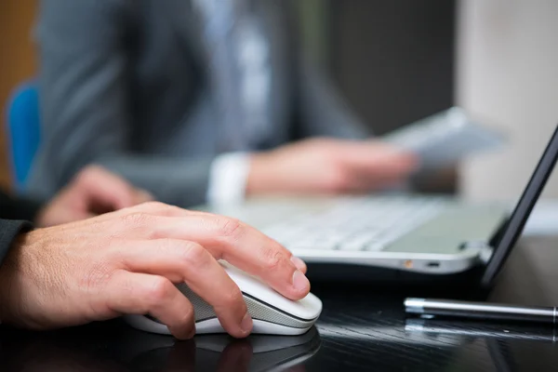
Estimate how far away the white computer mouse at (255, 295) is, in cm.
62.3
